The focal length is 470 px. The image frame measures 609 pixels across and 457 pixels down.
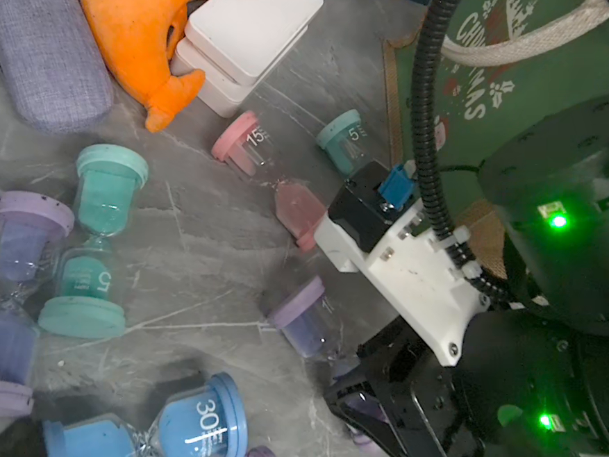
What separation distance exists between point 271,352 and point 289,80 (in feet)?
0.76

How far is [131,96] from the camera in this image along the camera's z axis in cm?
33.7

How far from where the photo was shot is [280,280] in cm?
34.7

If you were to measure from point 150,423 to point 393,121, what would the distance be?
0.34 metres

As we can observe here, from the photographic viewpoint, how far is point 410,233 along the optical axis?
0.22m

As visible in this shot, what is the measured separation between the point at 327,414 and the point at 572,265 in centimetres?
21.2

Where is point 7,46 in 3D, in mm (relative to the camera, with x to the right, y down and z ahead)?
(-184, -106, 269)

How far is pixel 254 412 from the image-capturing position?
0.998ft

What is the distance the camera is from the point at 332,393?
0.958ft

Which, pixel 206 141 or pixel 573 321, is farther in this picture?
pixel 206 141

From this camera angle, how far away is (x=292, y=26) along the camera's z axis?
1.234ft

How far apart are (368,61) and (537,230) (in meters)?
0.38

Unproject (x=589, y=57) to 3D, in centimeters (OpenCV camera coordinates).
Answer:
(17.5, -10.0, 28.9)

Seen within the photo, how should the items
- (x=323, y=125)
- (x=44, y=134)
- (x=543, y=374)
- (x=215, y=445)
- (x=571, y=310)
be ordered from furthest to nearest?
(x=323, y=125)
(x=44, y=134)
(x=215, y=445)
(x=543, y=374)
(x=571, y=310)

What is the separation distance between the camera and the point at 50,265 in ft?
0.84

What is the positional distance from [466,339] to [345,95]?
11.60 inches

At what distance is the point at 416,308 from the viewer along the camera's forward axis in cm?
21.9

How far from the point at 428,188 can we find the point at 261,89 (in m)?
0.25

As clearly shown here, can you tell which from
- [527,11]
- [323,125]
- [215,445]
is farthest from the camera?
[323,125]

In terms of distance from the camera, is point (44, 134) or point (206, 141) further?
point (206, 141)

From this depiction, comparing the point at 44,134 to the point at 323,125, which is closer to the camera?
the point at 44,134

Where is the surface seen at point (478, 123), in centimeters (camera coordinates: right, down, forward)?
(13.5, -7.9, 36.8)

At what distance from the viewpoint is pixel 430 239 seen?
0.23 m
